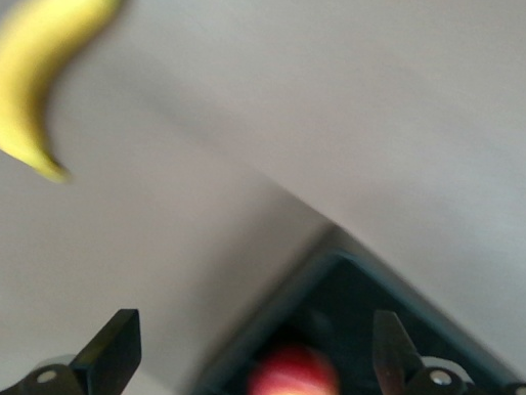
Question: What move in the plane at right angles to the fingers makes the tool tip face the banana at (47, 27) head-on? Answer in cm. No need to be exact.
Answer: 18 left, then 18 up

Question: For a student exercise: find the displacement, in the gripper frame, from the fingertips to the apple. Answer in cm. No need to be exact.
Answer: 2 right, then 12 down, then 16 forward

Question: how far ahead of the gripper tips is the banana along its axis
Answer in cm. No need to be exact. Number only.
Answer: 18

